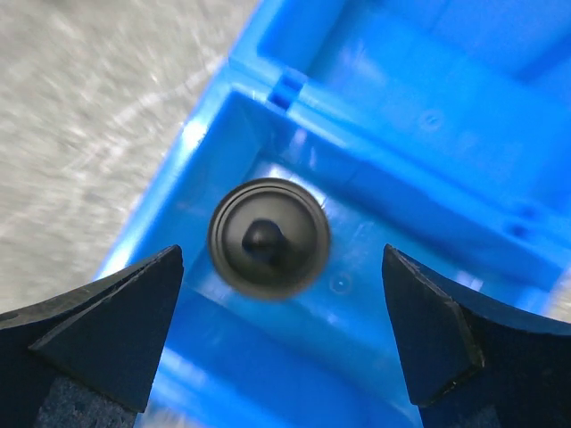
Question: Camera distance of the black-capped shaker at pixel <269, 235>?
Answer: 13.4 cm

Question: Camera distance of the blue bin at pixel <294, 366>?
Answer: 24.1 cm

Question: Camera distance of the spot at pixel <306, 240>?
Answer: 16.9 cm

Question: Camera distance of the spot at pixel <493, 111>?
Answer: 28.5 cm

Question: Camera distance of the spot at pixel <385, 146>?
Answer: 17.4 cm

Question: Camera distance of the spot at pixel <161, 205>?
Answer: 17.7 cm

